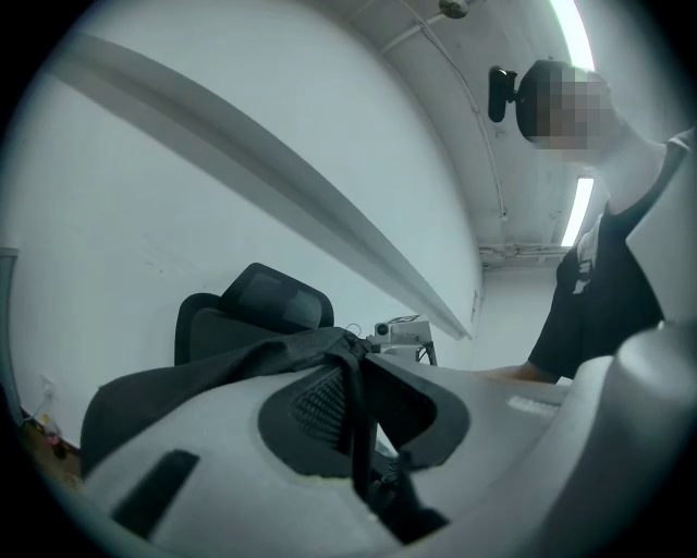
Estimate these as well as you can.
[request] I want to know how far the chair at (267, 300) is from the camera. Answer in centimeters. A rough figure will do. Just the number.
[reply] 48
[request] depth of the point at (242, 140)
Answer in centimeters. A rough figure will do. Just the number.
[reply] 40
